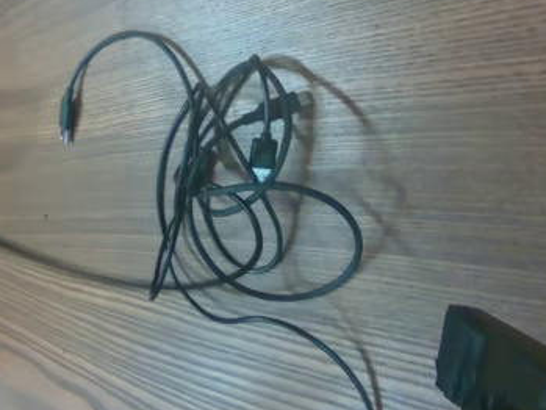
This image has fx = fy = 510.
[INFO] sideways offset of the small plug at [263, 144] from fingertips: right by 3 centimetres
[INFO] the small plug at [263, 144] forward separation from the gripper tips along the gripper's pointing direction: 21 centimetres
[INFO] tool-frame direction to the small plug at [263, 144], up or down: down
